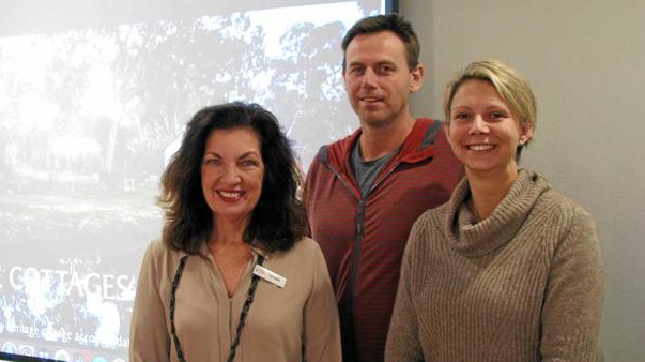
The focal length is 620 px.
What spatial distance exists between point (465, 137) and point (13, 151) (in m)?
2.45

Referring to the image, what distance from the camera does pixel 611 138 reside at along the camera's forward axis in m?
1.98

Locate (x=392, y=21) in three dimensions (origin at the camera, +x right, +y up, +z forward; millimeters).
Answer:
(194, 444, 1736)

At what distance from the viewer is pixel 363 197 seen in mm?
1692

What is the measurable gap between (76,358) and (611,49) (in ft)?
8.40

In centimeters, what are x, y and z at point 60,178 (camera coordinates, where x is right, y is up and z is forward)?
(-123, 1, 291)

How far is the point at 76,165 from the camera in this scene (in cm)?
286

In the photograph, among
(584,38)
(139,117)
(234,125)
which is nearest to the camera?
(234,125)

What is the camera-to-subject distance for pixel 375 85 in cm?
170

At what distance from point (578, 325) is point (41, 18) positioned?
2.67 m

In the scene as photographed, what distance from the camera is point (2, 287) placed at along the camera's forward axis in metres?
3.05

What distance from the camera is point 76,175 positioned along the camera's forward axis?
9.44 feet

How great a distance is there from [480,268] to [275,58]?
142cm

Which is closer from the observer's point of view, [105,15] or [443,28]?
[443,28]

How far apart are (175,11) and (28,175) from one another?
3.65 ft

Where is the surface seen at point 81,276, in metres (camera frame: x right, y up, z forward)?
(-1.12, -0.44, 2.87)

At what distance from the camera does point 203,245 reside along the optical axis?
1.55 m

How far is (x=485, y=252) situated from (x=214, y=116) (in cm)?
72

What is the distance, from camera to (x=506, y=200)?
1286mm

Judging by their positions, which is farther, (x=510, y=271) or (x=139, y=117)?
(x=139, y=117)

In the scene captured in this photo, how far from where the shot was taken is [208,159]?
153cm

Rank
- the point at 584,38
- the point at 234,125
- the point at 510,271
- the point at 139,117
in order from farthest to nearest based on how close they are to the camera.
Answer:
the point at 139,117 → the point at 584,38 → the point at 234,125 → the point at 510,271

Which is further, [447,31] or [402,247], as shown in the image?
[447,31]
